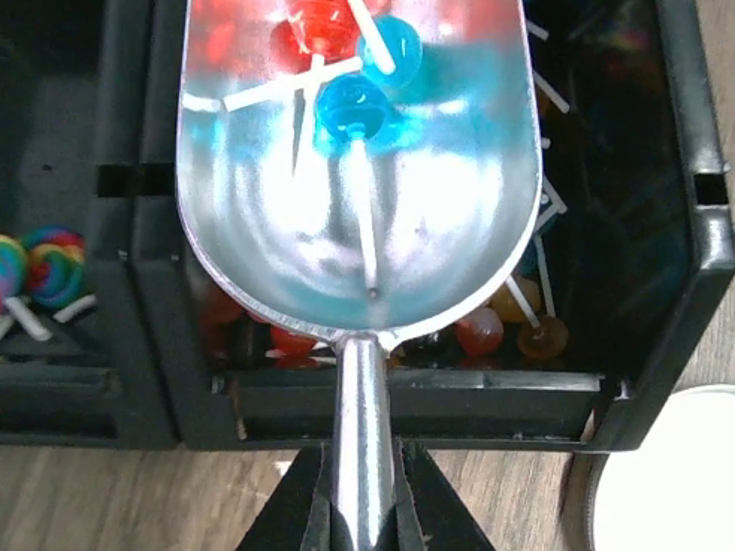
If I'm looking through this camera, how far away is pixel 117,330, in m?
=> about 0.126 meters
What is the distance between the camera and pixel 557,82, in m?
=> about 0.189 meters
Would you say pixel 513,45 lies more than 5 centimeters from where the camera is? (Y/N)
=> Y
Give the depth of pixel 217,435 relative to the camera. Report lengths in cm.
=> about 14.8 centimeters
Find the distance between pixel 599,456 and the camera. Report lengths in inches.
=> about 7.2 inches
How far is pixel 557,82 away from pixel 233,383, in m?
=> about 0.137 meters
